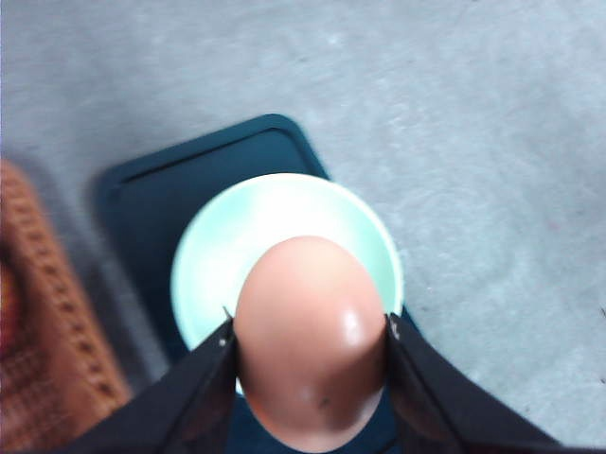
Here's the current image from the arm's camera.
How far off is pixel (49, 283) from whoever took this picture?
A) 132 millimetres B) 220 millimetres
B)

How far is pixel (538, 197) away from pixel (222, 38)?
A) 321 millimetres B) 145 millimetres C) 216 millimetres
A)

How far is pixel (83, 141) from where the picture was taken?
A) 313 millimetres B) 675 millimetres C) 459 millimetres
A)

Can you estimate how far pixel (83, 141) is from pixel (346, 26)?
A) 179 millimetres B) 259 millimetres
B)

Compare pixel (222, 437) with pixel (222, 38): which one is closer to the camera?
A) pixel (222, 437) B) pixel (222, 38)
A)

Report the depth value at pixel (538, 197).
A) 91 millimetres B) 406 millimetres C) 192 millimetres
B)

